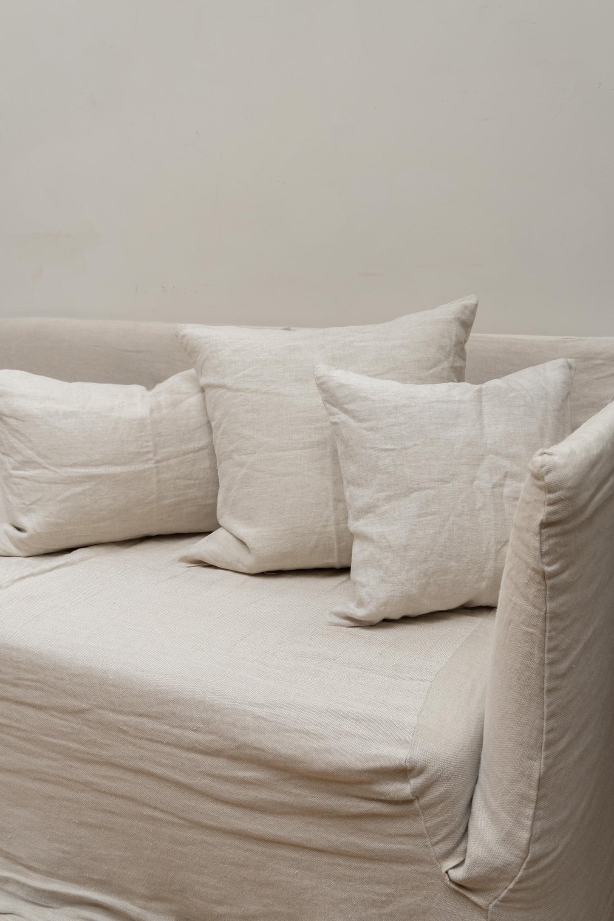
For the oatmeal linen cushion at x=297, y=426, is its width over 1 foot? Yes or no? yes
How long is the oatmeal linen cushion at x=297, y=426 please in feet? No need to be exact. ~2 feet
